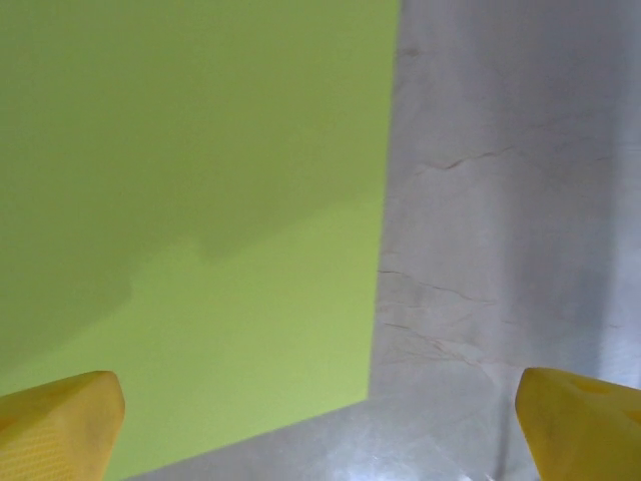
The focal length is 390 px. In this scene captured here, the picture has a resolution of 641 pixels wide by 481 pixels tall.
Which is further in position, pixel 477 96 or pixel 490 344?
pixel 490 344

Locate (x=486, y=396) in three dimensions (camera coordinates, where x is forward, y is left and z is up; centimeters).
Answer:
(23.6, -10.4, -9.3)

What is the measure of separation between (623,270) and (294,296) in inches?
11.62

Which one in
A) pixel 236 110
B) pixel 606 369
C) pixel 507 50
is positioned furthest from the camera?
pixel 606 369

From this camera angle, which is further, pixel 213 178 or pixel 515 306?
pixel 515 306

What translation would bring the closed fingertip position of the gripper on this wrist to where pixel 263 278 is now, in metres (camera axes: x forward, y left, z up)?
(0.050, 0.019, 0.022)

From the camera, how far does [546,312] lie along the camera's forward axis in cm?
25.5

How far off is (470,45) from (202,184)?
0.447ft

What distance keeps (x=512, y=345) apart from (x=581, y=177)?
114mm

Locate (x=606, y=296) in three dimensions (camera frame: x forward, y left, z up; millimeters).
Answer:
(299, -224, -42)

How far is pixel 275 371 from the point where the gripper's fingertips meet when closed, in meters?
0.065

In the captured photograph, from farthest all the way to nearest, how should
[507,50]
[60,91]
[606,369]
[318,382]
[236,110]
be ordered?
[606,369] > [507,50] > [318,382] > [236,110] > [60,91]

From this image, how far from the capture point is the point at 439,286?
0.194 m

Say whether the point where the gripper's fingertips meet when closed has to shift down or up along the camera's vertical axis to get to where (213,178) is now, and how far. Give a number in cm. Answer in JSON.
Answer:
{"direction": "up", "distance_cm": 5.6}

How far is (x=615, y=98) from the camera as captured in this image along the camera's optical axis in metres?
0.251

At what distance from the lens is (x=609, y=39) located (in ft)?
0.766

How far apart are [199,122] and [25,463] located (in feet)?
0.308

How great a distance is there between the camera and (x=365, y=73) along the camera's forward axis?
5.87 inches

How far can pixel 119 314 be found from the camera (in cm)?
12.0

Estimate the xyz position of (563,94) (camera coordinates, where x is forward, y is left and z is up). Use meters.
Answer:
(0.220, -0.140, 0.083)

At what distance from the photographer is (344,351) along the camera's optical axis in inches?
6.69

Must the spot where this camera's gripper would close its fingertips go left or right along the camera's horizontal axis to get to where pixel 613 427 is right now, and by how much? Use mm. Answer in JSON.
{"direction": "right", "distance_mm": 49}

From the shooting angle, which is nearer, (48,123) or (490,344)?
(48,123)

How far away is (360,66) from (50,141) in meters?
0.105

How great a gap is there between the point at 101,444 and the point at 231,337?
0.059 metres

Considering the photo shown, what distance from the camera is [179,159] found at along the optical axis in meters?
0.120

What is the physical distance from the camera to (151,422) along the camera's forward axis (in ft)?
0.431
